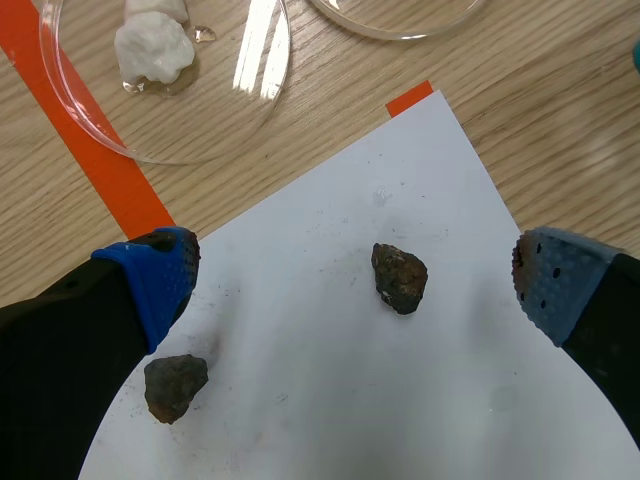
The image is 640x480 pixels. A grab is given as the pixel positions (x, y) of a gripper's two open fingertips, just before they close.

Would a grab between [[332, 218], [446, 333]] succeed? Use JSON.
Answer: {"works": true}

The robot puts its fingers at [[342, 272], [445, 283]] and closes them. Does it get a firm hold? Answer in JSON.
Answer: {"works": true}

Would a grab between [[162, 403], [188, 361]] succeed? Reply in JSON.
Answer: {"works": false, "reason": "too_narrow"}

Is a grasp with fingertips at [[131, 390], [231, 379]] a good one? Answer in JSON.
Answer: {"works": true}

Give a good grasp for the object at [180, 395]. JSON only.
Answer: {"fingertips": [[153, 424], [197, 339]]}

